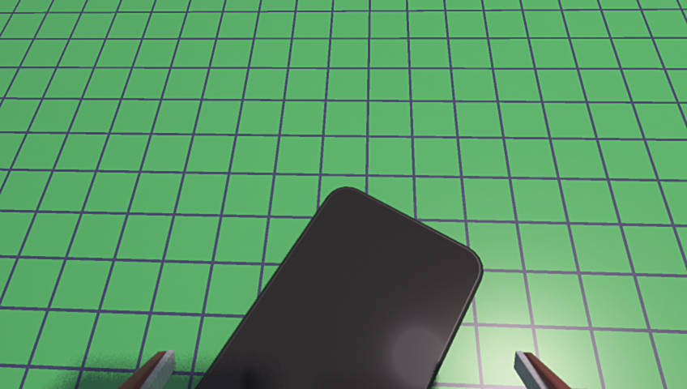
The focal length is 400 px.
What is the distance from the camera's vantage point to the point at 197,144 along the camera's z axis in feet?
0.631

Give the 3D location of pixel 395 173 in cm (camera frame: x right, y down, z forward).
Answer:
(2.3, -0.9, 18.1)

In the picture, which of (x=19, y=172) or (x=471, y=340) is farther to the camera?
(x=19, y=172)

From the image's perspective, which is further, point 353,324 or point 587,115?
point 587,115

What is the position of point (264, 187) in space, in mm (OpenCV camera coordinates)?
(-35, -3, 181)

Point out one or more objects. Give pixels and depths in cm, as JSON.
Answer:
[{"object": "phone", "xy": [353, 305], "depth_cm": 14.9}]

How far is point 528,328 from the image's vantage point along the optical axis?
15.1 cm

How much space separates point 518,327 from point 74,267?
179mm

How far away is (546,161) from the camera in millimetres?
181

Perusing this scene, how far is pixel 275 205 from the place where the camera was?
177 mm

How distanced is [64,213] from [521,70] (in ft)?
0.743

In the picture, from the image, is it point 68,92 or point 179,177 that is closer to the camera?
point 179,177

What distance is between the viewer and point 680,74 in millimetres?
199

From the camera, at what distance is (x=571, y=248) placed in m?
0.163

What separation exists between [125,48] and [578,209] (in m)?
0.241

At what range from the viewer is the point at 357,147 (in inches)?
7.41

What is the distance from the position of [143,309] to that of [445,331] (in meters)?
0.116

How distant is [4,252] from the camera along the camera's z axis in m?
0.172
